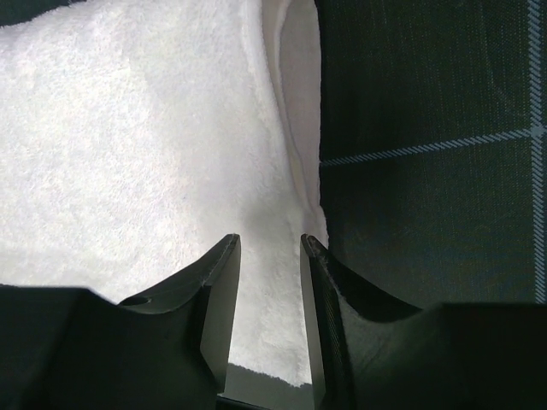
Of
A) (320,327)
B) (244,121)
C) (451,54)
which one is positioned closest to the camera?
(320,327)

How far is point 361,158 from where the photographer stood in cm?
14.7

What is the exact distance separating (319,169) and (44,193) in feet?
0.63

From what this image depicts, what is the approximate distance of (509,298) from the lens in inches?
5.55

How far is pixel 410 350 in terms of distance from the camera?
1.61 inches

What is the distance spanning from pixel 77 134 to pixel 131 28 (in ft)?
0.25

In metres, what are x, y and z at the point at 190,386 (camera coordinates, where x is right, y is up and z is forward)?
(-0.019, -0.040, 0.074)

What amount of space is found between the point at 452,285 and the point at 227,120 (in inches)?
4.91

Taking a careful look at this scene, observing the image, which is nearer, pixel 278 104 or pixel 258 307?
pixel 278 104

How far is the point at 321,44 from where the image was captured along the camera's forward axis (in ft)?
0.45

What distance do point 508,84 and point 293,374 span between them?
16.6cm

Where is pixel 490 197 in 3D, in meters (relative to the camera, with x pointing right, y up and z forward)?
(0.084, 0.003, 0.130)

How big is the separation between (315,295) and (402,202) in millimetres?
67

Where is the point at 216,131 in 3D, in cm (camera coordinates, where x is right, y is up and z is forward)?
(-2.6, 3.3, 15.0)

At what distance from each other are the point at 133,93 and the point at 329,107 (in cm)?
9.2

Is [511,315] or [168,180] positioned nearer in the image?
[511,315]

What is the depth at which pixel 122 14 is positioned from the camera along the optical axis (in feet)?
0.46

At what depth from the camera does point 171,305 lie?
7.0cm

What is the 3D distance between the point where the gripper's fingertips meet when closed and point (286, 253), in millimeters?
15

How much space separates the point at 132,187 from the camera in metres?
0.19

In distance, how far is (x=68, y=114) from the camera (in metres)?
0.18

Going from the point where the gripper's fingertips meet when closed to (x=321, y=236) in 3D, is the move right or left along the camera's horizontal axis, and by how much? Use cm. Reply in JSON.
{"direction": "right", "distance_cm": 2.5}

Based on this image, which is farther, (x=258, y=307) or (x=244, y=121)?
(x=258, y=307)

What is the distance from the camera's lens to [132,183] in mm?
187

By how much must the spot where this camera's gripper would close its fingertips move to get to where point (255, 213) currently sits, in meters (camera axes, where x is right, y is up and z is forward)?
(-0.006, 0.014, 0.008)

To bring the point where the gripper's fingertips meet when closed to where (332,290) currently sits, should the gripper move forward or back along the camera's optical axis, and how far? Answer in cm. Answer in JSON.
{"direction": "back", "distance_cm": 6.2}

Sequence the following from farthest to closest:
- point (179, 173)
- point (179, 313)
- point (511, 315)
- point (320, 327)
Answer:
point (179, 173)
point (320, 327)
point (179, 313)
point (511, 315)
